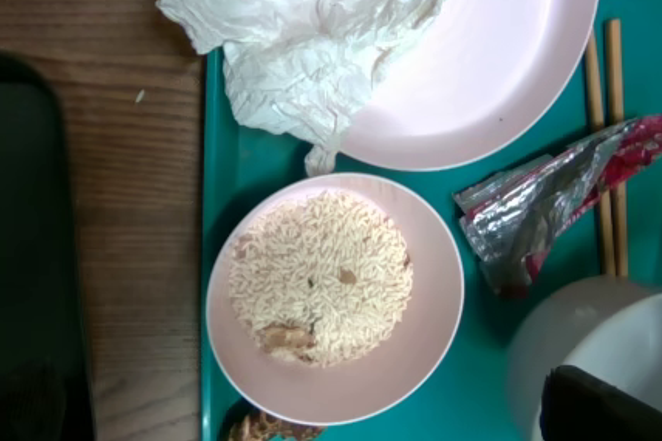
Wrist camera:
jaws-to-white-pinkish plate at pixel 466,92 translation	Right 0.086 meters, up 0.010 meters, forward 0.193 meters
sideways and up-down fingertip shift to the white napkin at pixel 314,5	Right 0.005 meters, up 0.054 meters
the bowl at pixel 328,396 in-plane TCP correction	Right 0.013 meters, down 0.121 meters
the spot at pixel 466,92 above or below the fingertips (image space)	Above
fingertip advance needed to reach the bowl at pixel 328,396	0.110 meters
